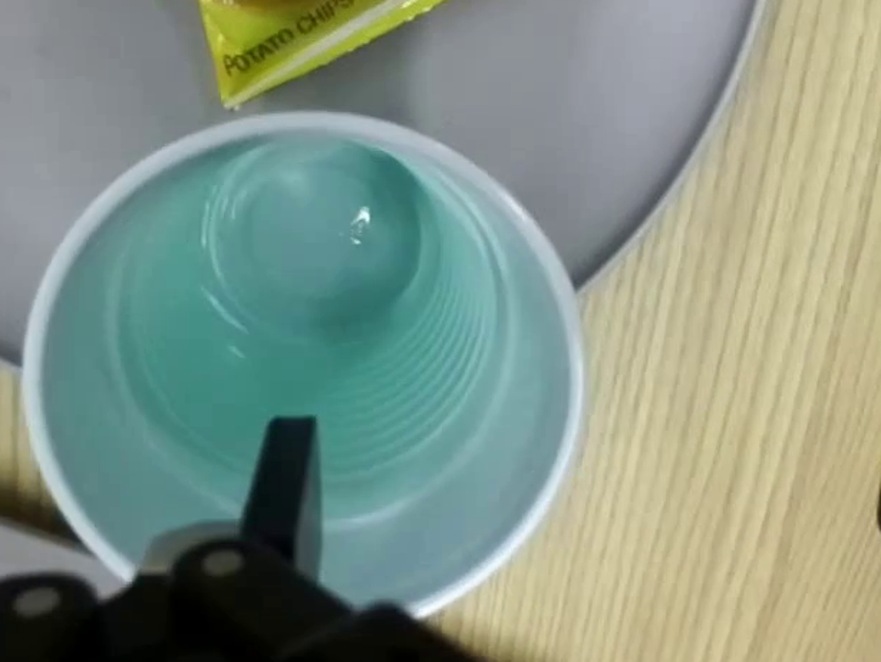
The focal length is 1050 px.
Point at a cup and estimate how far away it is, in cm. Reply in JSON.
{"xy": [339, 388], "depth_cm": 25.9}
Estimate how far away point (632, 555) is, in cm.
32.7
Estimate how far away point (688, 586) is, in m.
0.332
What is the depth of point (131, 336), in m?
0.207
